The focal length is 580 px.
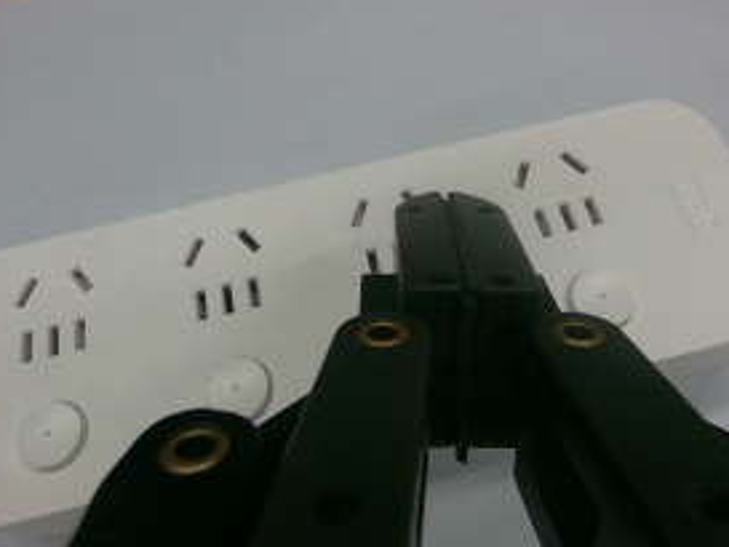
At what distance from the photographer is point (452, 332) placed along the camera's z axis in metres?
0.084

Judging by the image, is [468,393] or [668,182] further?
[668,182]

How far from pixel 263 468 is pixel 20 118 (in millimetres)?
203

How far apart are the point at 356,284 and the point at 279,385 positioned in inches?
1.14

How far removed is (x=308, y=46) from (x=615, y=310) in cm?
14.8

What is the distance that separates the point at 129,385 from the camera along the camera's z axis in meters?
0.134

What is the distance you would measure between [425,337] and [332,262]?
0.220 feet

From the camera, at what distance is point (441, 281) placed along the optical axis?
0.279 feet

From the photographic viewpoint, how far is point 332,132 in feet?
0.644

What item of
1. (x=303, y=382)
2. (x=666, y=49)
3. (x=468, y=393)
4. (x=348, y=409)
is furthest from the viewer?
(x=666, y=49)

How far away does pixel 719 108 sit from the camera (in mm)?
183

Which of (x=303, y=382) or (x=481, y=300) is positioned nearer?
(x=481, y=300)

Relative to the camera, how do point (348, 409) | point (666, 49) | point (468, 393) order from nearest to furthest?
point (348, 409) → point (468, 393) → point (666, 49)

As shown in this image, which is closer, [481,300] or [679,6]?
[481,300]

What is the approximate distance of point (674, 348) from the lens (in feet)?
0.401

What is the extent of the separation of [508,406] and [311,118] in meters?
0.141

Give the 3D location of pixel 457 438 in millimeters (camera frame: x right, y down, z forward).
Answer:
(14, 25, 88)

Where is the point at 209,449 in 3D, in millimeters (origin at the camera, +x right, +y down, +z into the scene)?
(-16, 19, 63)

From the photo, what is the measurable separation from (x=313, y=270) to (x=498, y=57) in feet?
0.375

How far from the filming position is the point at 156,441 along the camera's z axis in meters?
0.064

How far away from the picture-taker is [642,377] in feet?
0.219

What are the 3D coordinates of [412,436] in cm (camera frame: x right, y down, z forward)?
(0.5, 1.7, 6.0)

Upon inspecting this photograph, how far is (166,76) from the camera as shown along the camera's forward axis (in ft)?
0.705
